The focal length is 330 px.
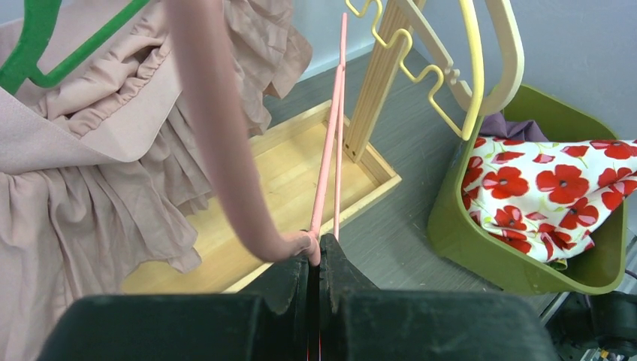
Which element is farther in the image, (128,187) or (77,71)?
(128,187)

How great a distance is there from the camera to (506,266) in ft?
1.710

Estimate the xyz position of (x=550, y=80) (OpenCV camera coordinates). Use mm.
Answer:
(516, -225, 711)

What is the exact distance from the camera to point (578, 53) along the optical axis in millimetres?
648

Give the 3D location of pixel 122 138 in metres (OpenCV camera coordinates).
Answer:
(-0.135, -0.031, 0.221)

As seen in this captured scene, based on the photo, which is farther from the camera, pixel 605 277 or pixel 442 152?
pixel 442 152

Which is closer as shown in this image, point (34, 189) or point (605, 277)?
point (34, 189)

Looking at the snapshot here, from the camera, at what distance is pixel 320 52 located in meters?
0.803

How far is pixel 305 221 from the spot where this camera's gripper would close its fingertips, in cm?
48.0

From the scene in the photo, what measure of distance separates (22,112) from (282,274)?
0.165 m

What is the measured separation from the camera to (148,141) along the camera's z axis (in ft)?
0.736

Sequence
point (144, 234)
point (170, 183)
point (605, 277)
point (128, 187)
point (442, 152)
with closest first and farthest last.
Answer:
point (128, 187) → point (144, 234) → point (170, 183) → point (605, 277) → point (442, 152)

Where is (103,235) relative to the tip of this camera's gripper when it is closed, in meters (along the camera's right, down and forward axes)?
(-0.148, 0.019, 0.076)

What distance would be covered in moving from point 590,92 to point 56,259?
0.893 metres

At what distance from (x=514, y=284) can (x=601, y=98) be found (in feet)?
1.410

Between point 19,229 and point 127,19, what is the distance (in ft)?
0.496

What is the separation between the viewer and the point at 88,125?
0.713 feet

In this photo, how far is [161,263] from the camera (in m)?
0.549

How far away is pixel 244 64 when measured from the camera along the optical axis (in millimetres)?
408

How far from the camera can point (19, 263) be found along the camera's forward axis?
0.178m

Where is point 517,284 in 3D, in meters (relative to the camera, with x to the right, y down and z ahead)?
(0.345, 0.176, 0.556)

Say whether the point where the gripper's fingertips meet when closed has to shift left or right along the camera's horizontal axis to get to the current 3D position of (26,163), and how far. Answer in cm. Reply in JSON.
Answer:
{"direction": "left", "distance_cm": 15.1}

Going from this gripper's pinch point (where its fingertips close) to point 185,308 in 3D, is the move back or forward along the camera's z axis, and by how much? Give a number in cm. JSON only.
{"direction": "back", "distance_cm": 11.7}

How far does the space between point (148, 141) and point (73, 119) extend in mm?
47

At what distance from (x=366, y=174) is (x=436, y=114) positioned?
0.275m

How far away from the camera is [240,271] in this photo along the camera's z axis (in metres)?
0.564

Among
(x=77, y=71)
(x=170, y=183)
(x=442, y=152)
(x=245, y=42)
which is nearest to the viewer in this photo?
(x=77, y=71)
